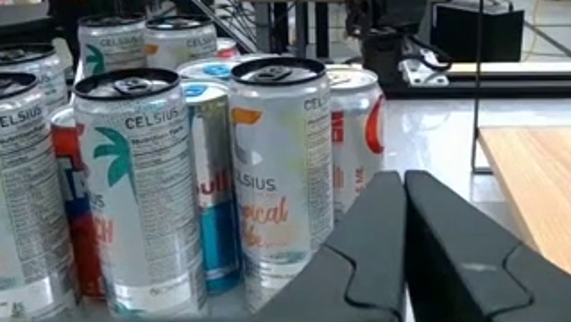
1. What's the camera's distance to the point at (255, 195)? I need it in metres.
0.342 m
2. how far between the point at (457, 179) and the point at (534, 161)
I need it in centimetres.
8.4 cm
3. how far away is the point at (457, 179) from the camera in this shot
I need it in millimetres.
534 mm
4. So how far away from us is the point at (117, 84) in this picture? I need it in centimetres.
31.6 cm
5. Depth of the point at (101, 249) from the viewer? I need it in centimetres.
33.6 cm
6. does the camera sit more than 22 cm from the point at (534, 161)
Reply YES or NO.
YES
